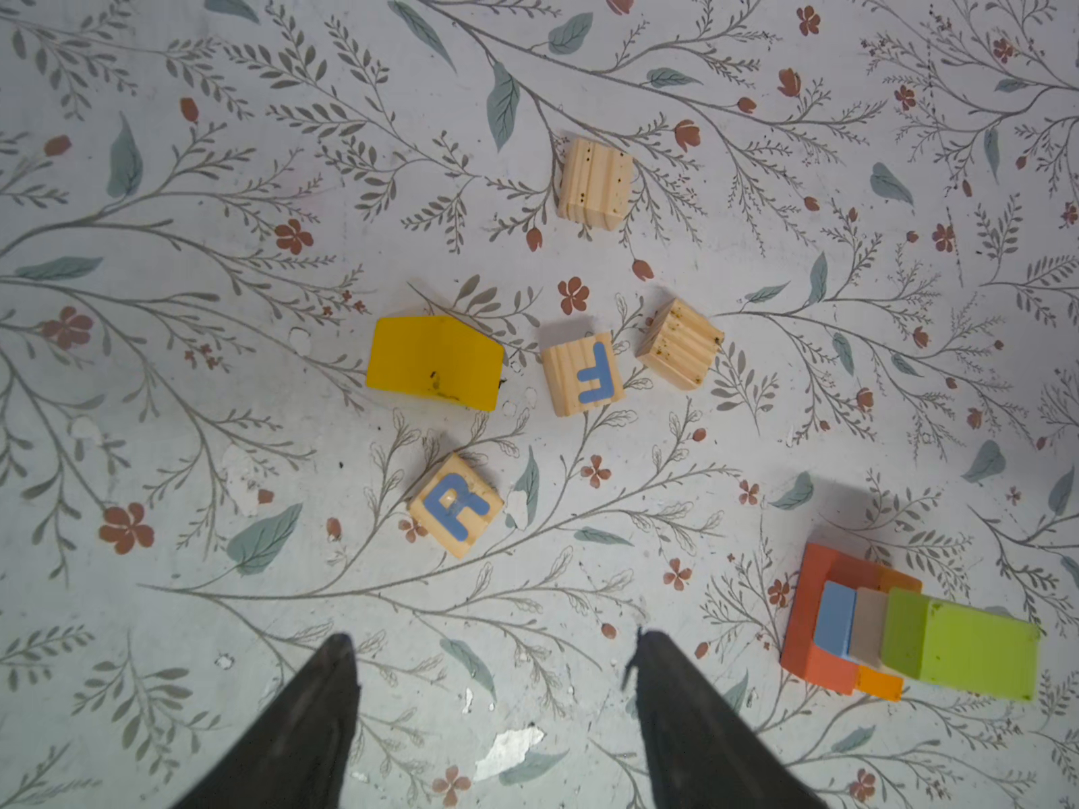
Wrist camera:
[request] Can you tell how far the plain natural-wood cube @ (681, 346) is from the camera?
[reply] Maybe 21.5 centimeters.
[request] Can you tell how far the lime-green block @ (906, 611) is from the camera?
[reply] Maybe 18.4 centimeters.
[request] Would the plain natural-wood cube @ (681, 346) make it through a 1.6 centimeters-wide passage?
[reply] no
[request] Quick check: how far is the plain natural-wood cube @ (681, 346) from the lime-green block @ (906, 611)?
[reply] It comes to 13.4 centimeters.
